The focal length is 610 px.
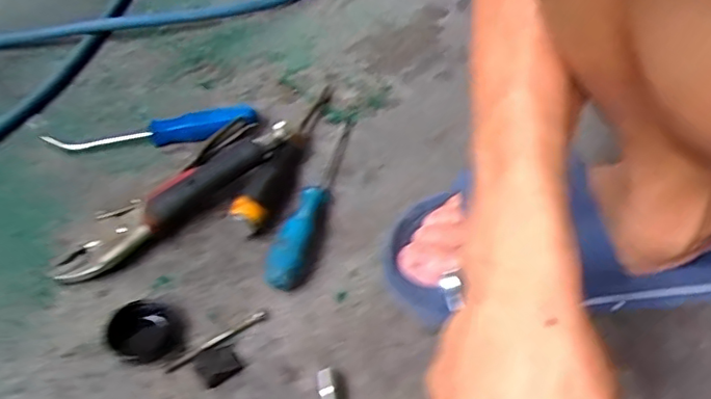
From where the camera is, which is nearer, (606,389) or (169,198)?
(606,389)

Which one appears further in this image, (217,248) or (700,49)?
(217,248)

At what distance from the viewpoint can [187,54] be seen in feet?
2.195

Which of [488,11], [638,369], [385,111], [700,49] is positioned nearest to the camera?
[700,49]

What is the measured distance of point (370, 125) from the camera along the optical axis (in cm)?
58.0

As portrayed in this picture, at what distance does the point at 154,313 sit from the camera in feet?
1.451

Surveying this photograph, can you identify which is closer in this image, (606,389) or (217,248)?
(606,389)

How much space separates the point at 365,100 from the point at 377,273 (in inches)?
8.20

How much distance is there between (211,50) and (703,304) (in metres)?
0.531

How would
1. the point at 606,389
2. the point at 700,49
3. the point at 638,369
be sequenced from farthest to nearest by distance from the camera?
the point at 638,369
the point at 606,389
the point at 700,49

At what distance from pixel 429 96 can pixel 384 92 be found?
4.6 cm

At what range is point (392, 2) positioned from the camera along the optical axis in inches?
29.24

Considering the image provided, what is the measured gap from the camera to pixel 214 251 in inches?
19.17

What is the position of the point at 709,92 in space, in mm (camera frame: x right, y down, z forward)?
(117, -35, 201)

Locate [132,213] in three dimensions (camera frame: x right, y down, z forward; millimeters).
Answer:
(-179, 11, 488)

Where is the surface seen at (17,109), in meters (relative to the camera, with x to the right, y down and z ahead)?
(-0.341, -0.091, 0.612)

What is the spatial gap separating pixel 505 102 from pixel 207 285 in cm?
27.7

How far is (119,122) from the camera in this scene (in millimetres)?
593

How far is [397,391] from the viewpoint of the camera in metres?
0.403

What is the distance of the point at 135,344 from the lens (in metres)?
0.424

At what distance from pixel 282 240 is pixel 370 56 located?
0.282m

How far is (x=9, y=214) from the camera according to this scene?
51.1 centimetres

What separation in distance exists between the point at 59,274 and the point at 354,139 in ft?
0.891
